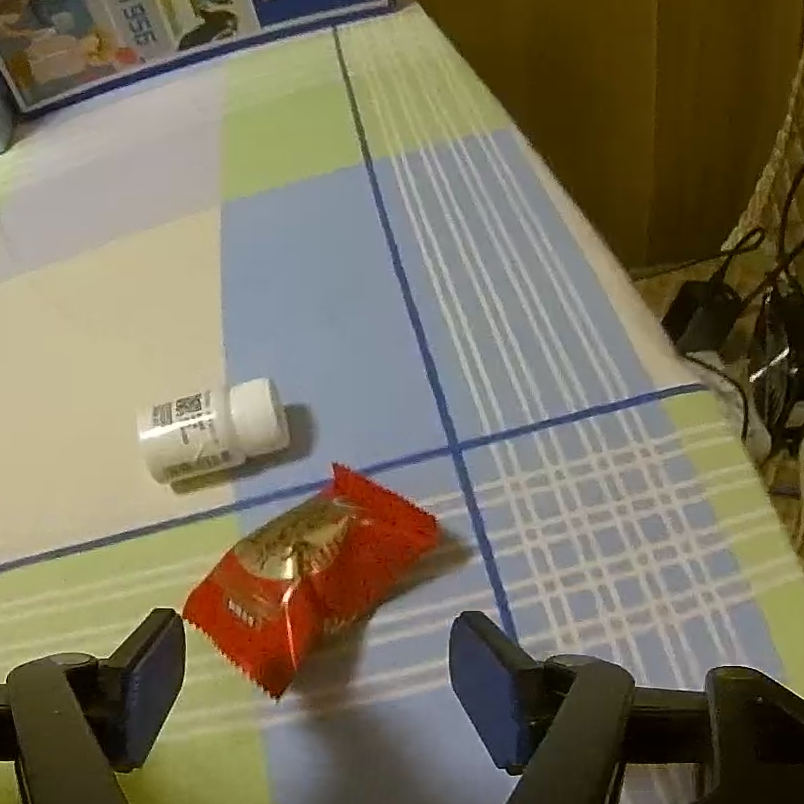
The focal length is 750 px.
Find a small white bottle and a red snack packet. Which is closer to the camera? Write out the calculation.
Small white bottle: pixel (213, 431), depth ≈ 24.2 cm
Red snack packet: pixel (318, 581), depth ≈ 20.3 cm
Depths: 20.3 < 24.2
Closer to the camera: red snack packet
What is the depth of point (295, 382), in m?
0.28
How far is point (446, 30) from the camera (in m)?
0.56
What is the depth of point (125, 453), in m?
0.28
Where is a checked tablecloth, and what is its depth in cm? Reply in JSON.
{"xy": [78, 316], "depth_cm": 33.2}
